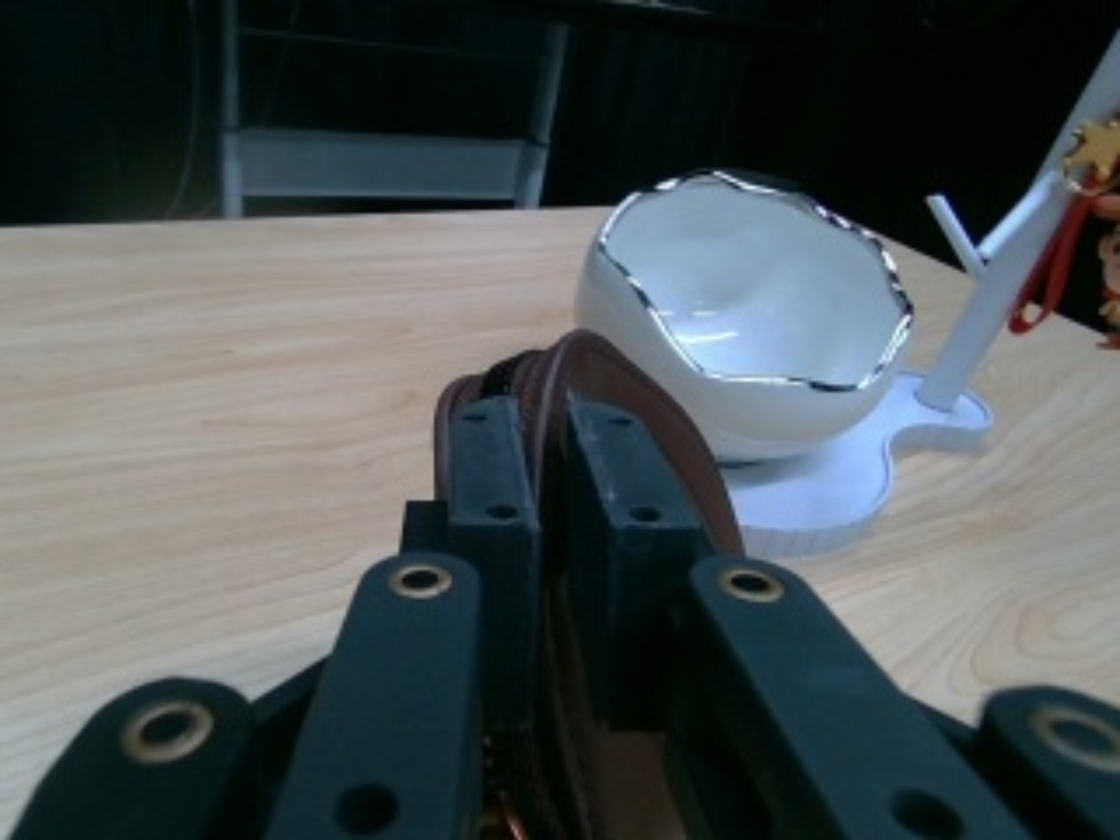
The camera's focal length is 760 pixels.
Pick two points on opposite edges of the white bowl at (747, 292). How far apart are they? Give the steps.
Real span ≈ 13.1 cm
Edge pixels: (635, 193), (866, 413)
Apparent span = √((866 − 635)² + (413 − 193)²) = 319 px
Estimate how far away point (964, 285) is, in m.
0.62
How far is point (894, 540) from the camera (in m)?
0.32
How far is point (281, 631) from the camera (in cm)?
24.2
